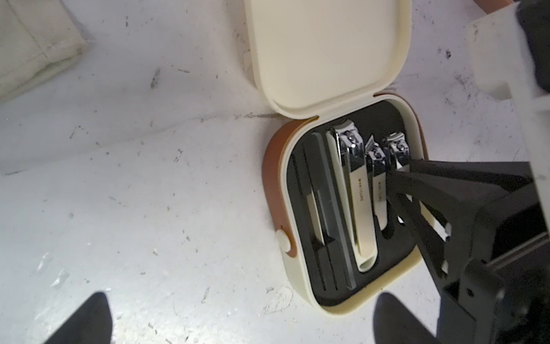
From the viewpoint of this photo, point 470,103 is 28.2 cm away.
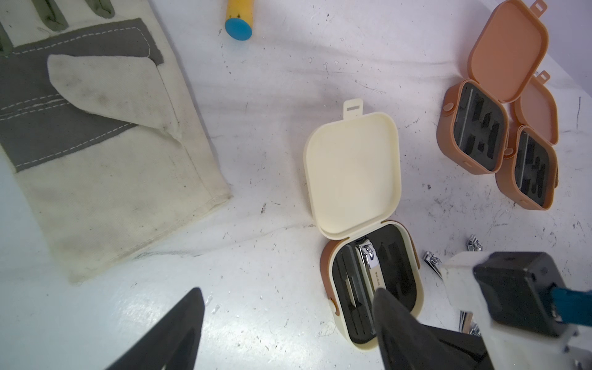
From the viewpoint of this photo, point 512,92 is 31.4 cm away.
